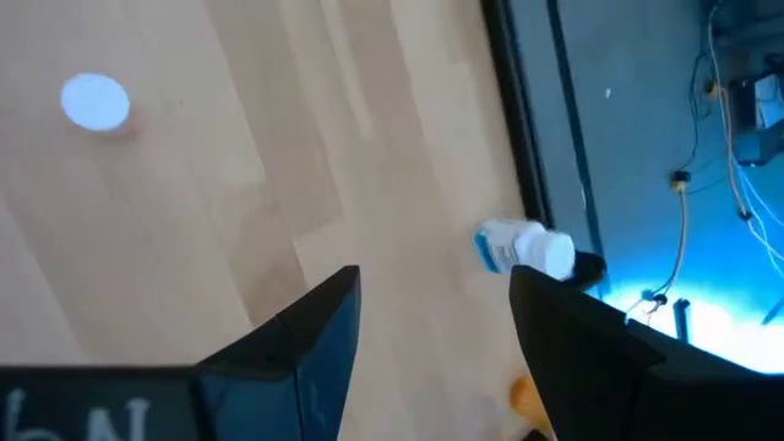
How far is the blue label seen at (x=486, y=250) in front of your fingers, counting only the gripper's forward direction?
about 24.6 cm
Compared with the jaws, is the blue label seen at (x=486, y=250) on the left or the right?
right
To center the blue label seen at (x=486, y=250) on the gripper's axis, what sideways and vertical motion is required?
7.7 cm right, 10.8 cm down
